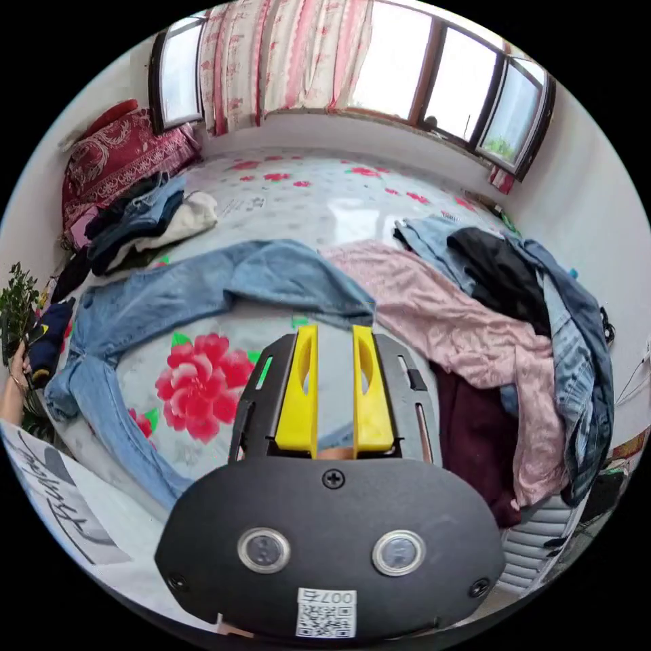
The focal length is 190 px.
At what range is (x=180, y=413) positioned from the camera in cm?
26.8

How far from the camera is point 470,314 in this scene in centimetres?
36.0

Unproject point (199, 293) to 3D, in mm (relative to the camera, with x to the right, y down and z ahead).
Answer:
(-295, -90, 392)

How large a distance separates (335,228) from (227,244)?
342 millimetres

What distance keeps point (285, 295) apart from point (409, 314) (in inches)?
10.74

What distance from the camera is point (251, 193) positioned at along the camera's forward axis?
2.240ft

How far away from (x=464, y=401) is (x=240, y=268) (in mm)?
548

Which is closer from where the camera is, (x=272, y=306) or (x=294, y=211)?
(x=272, y=306)

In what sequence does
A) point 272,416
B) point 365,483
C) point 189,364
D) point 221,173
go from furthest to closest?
1. point 221,173
2. point 189,364
3. point 272,416
4. point 365,483

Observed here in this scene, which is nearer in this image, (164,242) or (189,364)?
(189,364)

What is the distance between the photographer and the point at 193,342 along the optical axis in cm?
33.8

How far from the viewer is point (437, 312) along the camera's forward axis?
1.221 ft

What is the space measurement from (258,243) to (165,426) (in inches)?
18.41

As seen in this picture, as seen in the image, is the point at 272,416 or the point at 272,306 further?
the point at 272,306

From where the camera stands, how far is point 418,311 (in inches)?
15.33

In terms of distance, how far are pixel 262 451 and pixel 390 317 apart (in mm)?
392

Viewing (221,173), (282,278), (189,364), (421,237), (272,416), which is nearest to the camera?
(272,416)

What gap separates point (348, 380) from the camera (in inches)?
13.09

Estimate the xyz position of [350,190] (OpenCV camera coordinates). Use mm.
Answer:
(126, -672, 762)

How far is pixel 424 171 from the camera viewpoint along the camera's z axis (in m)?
1.188

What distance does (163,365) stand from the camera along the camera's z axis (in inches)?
12.03

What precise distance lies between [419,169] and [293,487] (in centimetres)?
204.8

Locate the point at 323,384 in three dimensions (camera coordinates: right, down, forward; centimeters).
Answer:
(0.0, 9.4, 32.5)
